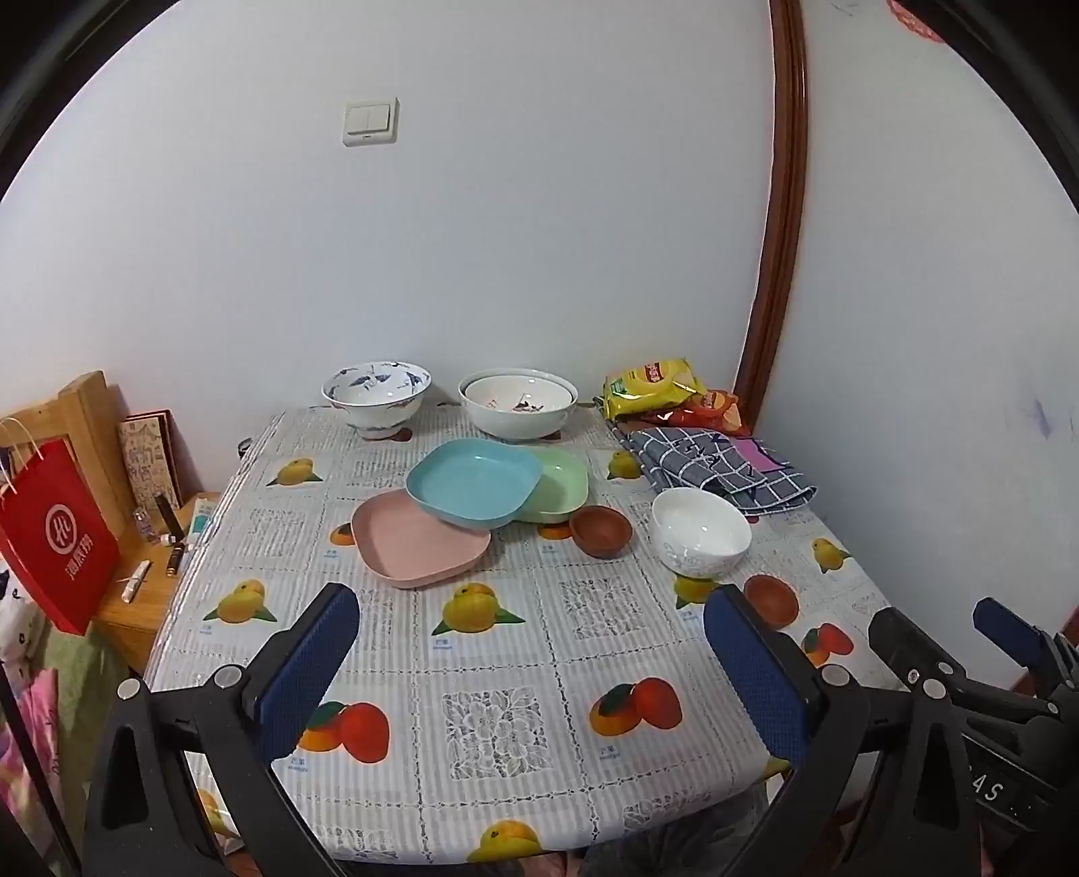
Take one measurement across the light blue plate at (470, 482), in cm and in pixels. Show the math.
True span ≈ 14.1 cm
Opposite edges: (411, 469), (528, 495)
Span in the image = √((528 − 411)² + (495 − 469)²) = 120 px
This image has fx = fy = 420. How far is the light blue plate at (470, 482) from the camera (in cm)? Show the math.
Depth = focal length × true span / span in the image = 420 × 14.1 / 120 = 49.4 cm
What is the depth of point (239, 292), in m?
0.551
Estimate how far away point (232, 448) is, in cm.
70.0
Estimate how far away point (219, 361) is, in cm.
60.4
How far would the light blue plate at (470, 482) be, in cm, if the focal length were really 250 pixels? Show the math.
Depth = focal length × true span / span in the image = 250 × 14.1 / 120 = 29.4 cm
